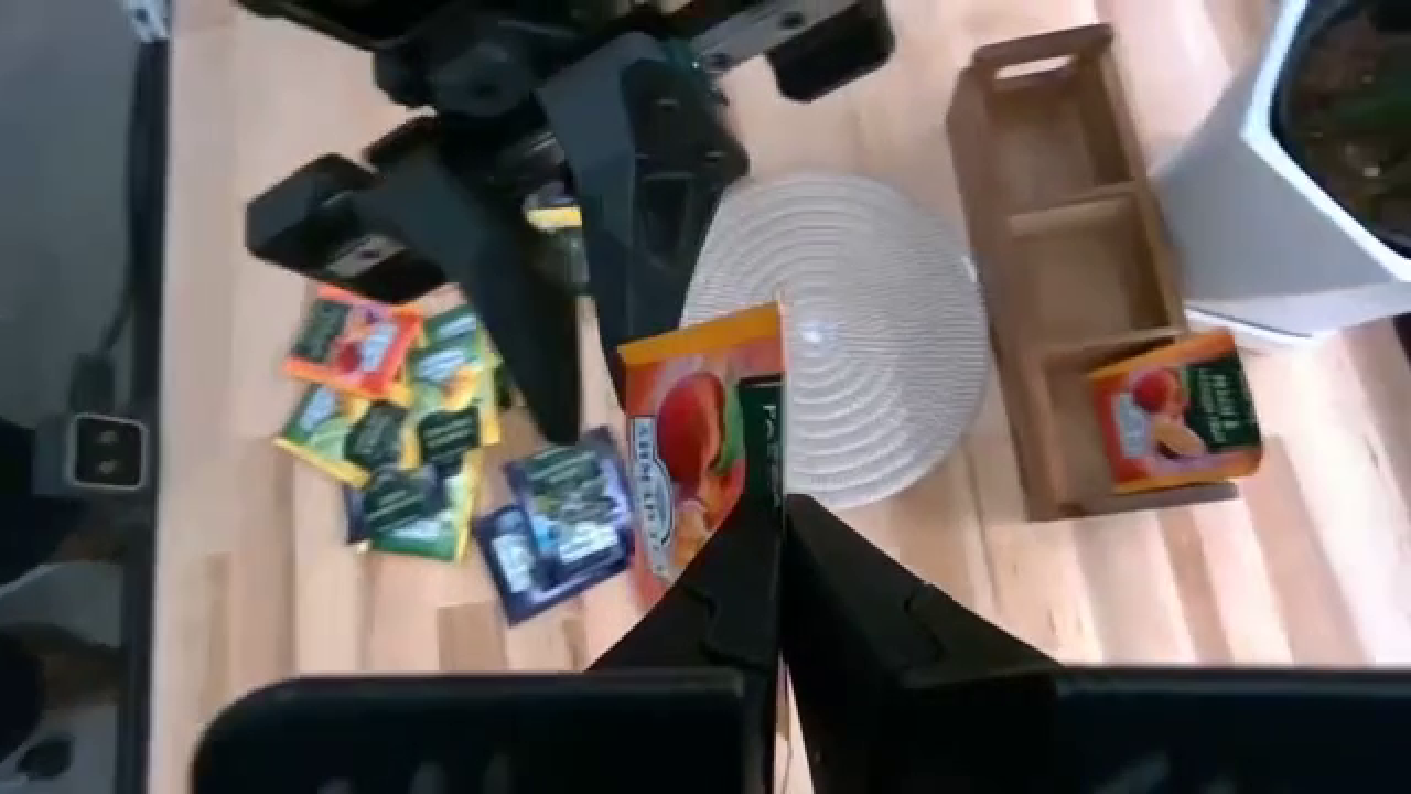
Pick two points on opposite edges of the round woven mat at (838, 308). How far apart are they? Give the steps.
True span ≈ 19.7 cm
Endpoints: (756, 180), (938, 461)
Span in pixels = √((938 - 756)² + (461 - 180)²) = 335 px
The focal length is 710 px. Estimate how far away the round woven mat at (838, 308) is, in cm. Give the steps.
Distance from the camera = focal length × true span / span in pixels = 710 × 19.7 / 335 = 41.8 cm
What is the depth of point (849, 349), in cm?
39.9
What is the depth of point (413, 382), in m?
0.428
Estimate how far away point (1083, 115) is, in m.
0.392
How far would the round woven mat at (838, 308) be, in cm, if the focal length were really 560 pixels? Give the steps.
Distance from the camera = focal length × true span / span in pixels = 560 × 19.7 / 335 = 32.9 cm
